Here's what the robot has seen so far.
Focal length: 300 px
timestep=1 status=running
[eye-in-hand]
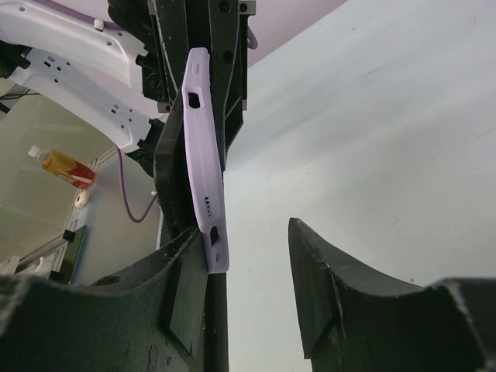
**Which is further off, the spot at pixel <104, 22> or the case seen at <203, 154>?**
spot at pixel <104, 22>

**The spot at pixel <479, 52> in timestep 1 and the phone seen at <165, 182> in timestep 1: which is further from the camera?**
spot at pixel <479, 52> in timestep 1

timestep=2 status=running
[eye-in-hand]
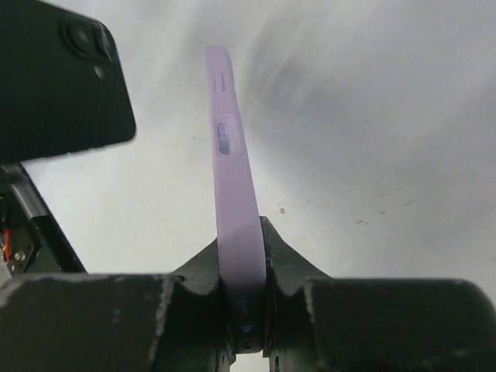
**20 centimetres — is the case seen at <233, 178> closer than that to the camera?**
yes

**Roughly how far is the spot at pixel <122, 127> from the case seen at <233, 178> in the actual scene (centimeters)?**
11.3

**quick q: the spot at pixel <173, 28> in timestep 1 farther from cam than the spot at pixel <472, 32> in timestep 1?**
no

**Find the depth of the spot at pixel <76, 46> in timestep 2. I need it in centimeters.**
15.4

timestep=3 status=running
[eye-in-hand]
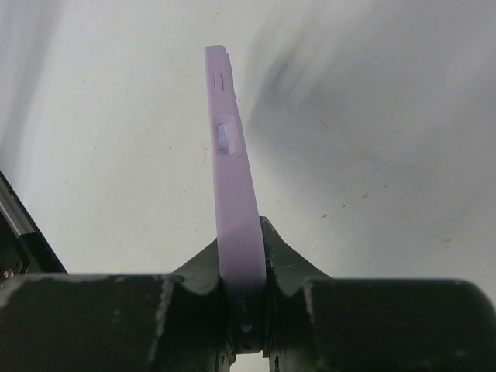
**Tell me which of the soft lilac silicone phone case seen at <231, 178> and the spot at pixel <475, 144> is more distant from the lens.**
spot at pixel <475, 144>

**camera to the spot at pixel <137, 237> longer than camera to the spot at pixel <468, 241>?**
yes

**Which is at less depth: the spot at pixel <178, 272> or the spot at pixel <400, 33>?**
spot at pixel <178, 272>

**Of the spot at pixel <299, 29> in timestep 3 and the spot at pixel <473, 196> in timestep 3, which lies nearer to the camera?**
spot at pixel <473, 196> in timestep 3

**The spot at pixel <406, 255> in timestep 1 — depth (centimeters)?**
33.3

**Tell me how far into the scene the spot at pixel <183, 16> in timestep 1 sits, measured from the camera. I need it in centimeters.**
20.8

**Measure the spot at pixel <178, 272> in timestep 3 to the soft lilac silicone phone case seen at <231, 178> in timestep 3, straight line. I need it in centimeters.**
3.3

